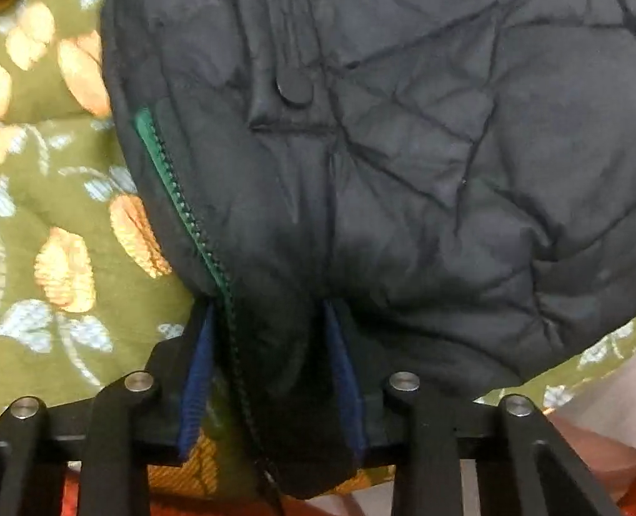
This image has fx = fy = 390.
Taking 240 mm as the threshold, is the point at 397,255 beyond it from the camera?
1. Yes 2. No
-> 2.
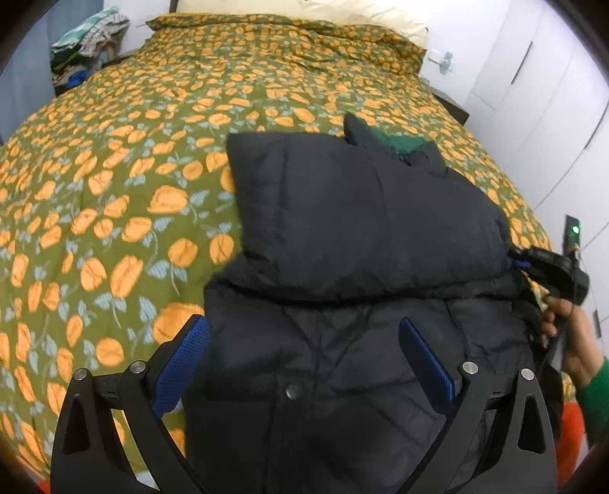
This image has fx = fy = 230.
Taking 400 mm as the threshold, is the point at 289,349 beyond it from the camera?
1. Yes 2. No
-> 2.
